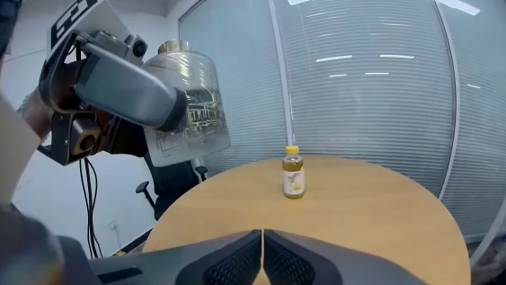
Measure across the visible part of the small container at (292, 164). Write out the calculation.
Physical size ≈ 16.9 cm
Edges: (292, 145), (294, 198)
Size in the image = √((294 - 292)² + (198 - 145)²) = 53 px
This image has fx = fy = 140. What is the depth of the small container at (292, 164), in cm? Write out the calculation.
Depth = focal length × physical size / size in the image = 140 × 16.9 / 53 = 44.6 cm
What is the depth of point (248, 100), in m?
0.966
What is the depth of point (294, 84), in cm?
78.2
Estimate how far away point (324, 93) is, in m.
0.718
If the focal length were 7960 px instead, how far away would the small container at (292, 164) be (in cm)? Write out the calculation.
Depth = focal length × physical size / size in the image = 7960 × 16.9 / 53 = 2538.2 cm
